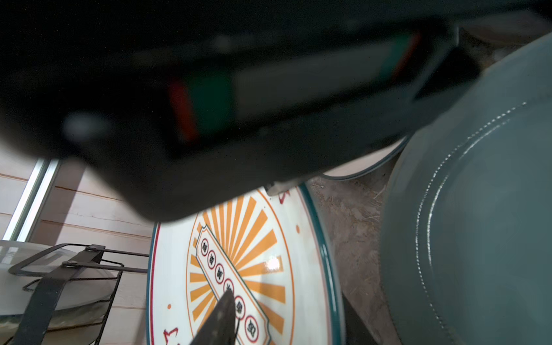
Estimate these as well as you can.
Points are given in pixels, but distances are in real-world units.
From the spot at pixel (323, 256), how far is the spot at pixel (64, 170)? That's roughly 0.603 m.
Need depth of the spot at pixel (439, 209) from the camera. Its depth is about 0.157 m.
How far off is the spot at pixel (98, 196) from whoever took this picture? It's roughly 0.490 m from the lens.
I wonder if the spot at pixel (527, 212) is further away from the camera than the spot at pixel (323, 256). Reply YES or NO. YES
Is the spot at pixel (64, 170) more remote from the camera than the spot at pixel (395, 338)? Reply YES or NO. YES
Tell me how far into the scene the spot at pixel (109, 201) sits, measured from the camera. Roughly 0.499 m from the viewpoint.
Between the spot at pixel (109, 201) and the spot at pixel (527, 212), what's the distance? Around 0.642 m.
